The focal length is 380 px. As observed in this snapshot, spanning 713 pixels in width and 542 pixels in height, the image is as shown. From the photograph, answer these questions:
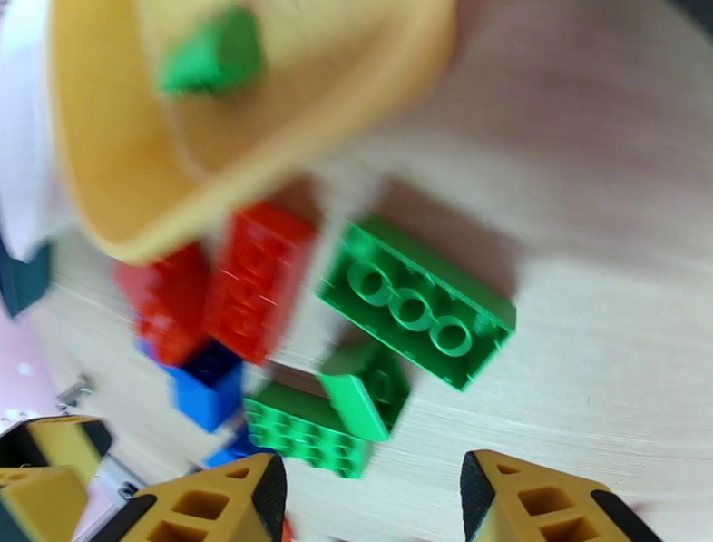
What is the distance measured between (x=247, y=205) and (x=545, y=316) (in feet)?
0.40

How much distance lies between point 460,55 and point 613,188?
6.8 centimetres

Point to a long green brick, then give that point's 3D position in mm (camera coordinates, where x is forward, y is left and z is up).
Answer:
[415, 300], at (129, -20, -10)

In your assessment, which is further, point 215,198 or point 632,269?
point 632,269

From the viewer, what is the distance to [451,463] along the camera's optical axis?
16.6 centimetres

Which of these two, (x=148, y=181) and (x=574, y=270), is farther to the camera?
(x=148, y=181)

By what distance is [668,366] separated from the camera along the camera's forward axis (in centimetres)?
10.9

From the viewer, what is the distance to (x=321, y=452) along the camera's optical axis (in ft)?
0.56

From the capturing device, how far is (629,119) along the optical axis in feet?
0.31

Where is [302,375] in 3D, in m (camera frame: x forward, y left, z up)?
(0.184, 0.027, -0.051)

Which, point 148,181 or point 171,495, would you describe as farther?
point 148,181

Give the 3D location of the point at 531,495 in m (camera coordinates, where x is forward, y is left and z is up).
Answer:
(0.064, -0.037, -0.048)

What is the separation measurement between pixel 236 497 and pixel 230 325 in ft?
0.34

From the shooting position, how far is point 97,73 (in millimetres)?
129

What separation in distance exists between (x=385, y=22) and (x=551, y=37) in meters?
0.06

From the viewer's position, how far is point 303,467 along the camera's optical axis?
211mm

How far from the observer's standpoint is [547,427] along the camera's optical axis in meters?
0.14

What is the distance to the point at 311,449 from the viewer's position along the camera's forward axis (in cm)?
17.2
